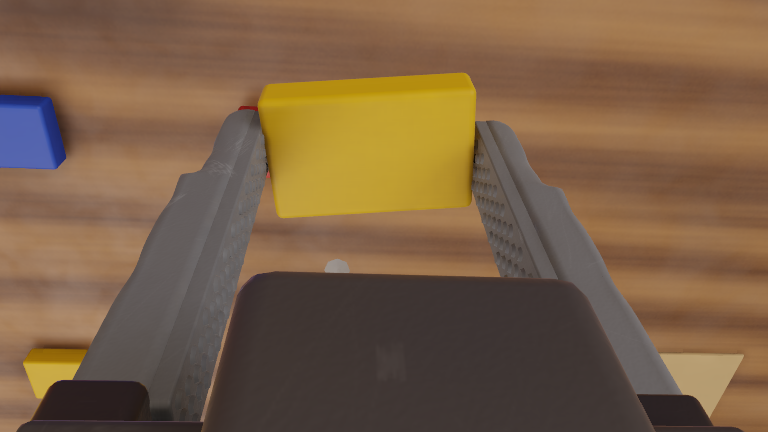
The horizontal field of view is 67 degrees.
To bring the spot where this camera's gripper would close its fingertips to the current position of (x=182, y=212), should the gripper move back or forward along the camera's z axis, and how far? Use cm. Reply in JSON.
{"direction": "back", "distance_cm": 5.3}

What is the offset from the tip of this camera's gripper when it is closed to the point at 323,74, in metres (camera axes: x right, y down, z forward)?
(-0.027, -0.051, 0.128)

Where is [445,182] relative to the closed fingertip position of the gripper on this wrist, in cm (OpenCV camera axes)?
(2.1, 1.2, -0.8)

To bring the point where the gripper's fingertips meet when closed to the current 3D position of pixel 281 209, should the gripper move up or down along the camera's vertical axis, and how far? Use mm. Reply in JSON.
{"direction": "down", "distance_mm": 20}

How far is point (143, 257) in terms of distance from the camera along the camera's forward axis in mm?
102

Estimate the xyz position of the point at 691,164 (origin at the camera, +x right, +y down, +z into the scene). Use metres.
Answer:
(0.177, -0.030, 0.332)

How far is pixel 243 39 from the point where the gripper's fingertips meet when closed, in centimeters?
14.9

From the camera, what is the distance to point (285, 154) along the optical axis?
15.3 centimetres

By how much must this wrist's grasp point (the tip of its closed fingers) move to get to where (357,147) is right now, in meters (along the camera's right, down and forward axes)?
(-0.003, 0.003, -0.014)

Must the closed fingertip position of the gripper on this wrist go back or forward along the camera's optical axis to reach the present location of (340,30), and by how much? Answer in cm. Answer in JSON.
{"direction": "forward", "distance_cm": 11.6}

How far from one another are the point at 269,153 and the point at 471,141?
5.4 cm

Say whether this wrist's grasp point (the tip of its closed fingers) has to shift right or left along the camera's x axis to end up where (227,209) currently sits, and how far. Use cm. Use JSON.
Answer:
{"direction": "left", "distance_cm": 2.8}

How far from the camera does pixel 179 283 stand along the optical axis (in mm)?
96

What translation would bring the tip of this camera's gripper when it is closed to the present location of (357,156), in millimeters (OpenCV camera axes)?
(-3, 5, -13)

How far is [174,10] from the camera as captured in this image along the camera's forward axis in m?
0.275

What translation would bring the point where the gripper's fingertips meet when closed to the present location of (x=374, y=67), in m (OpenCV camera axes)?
(-0.001, -0.054, 0.127)

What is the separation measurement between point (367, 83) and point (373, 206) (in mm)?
34

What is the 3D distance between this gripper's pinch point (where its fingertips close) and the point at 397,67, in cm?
13.9

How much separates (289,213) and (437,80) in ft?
0.180

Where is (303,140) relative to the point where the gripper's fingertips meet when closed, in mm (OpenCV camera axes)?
(-17, 2, -16)
